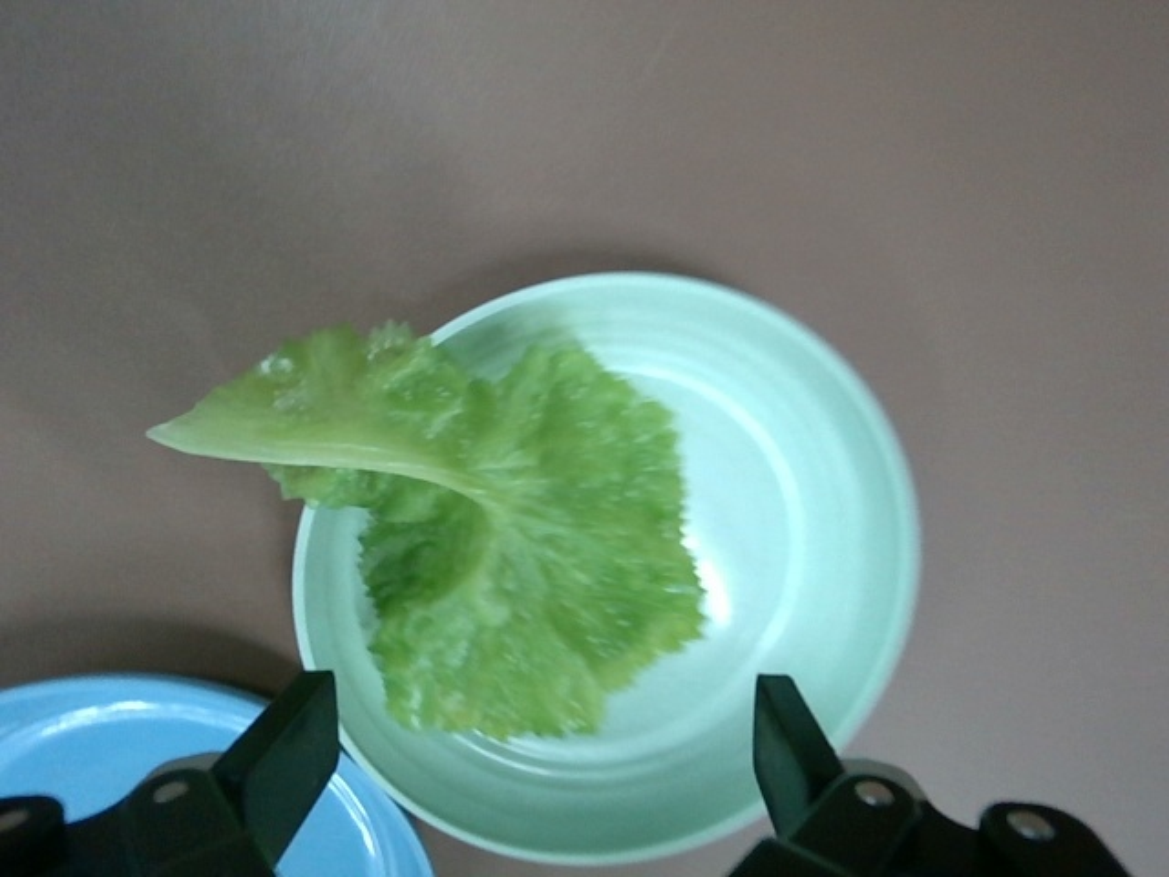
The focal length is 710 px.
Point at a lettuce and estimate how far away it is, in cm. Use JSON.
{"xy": [530, 576], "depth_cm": 22.2}
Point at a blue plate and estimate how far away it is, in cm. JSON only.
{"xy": [83, 739], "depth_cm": 22.3}
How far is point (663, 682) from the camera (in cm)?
25.7
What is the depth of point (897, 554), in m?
0.240
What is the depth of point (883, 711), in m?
0.282
